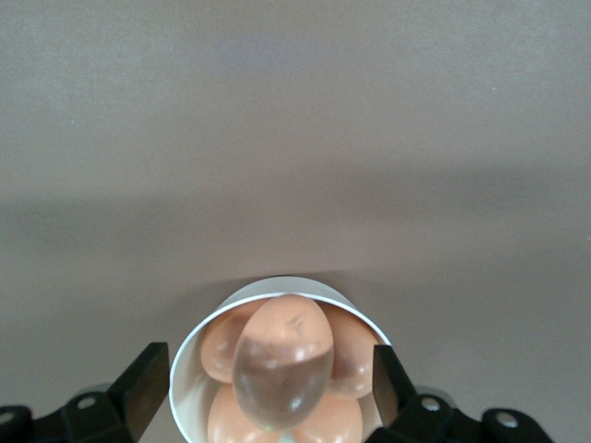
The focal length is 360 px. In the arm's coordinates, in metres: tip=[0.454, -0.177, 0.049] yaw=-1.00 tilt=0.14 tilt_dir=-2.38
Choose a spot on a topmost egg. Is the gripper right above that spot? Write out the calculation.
Topmost egg: pixel (283, 355)
Going straight down, the gripper lands at: (274, 352)
Gap right in the picture ≈ 0.005 m
Gap up in the picture ≈ 0.009 m
Picture right, in the arm's axes = (cos(yaw), sin(yaw)) = (cos(-1.00), sin(-1.00)) = (0.540, -0.841)
Picture up, in the arm's axes = (-sin(yaw), cos(yaw)) = (0.841, 0.540)
Move = gap right × picture right + gap up × picture up = 0.005 × (0.540, -0.841) + 0.009 × (0.841, 0.540) = (0.010, 0.001) m
New position = tip + move = (0.454, -0.177) + (0.010, 0.001) = (0.464, -0.176) m
Distance to move = √(0.010² + 0.001²) = 0.010 m
Lined up (within 0.02 m)? 0.010 < 0.02, so yes
